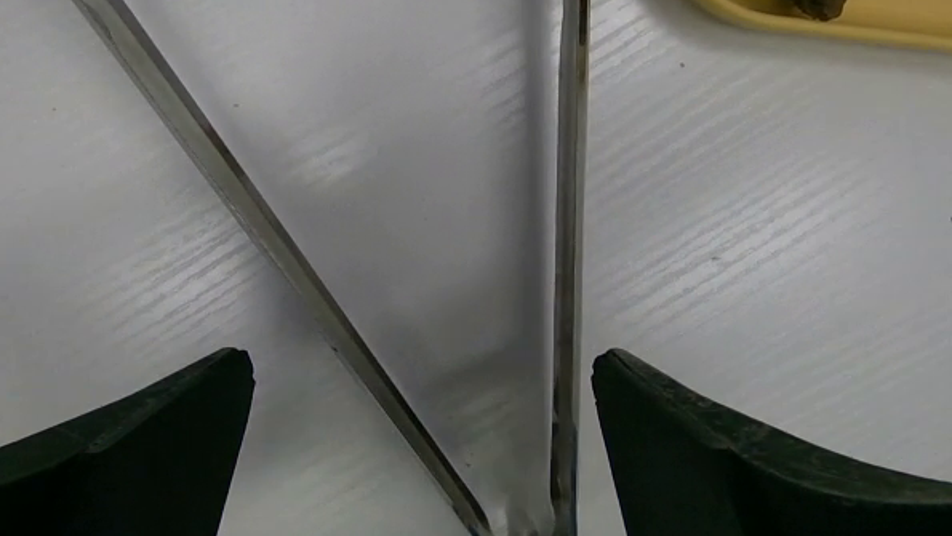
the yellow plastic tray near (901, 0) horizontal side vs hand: Right
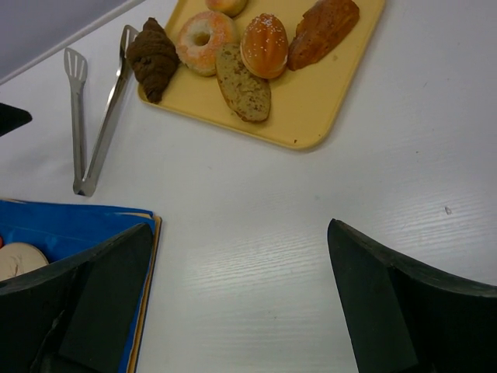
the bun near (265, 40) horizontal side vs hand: Right
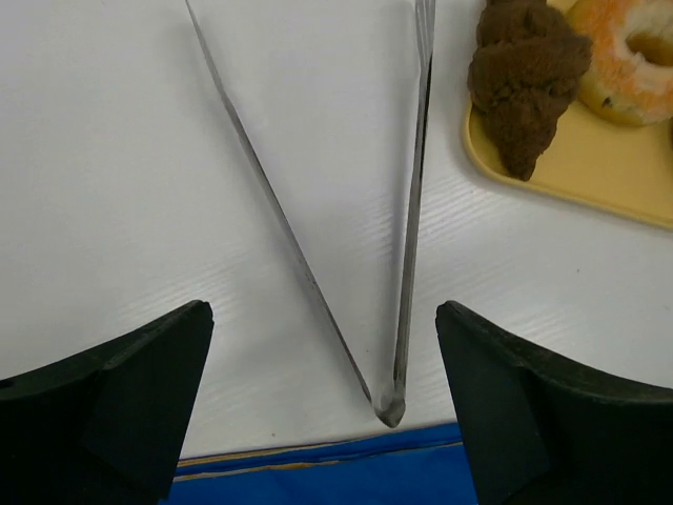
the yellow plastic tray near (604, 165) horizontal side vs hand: Right
